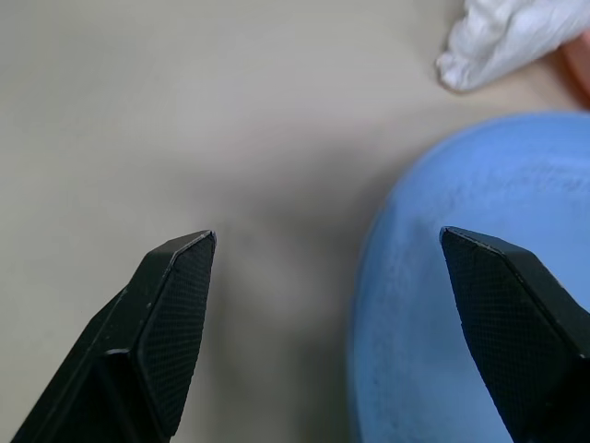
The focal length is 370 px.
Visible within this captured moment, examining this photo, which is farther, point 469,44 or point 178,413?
point 469,44

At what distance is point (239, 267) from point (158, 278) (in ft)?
0.180

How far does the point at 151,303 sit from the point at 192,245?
2.2 centimetres

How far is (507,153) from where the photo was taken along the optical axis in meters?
0.138

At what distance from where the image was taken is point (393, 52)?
18.8 centimetres

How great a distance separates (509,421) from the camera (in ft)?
0.230

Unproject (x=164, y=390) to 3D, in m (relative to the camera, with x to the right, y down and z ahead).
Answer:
(-0.023, 0.031, 0.065)

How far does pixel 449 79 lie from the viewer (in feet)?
0.582

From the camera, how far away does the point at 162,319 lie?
0.215 feet

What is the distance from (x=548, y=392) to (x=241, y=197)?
105 mm

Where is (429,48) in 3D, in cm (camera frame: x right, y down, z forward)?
(7.2, -9.1, 19.2)

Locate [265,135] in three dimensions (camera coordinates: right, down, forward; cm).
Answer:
(-1.2, -3.5, 15.2)

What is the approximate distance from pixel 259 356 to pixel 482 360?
0.198 ft

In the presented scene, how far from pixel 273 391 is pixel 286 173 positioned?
0.258 ft

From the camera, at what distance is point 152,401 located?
6.1 cm

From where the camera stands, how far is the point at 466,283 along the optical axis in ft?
0.289

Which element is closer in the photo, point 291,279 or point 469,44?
point 291,279

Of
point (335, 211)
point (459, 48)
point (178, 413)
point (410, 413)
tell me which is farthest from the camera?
point (459, 48)

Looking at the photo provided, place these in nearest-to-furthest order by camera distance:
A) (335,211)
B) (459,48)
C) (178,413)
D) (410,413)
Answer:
(178,413) → (410,413) → (335,211) → (459,48)

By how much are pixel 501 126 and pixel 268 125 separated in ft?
0.295

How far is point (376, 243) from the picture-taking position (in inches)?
4.50

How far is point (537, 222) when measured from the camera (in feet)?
0.470

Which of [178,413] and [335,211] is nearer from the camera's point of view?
[178,413]
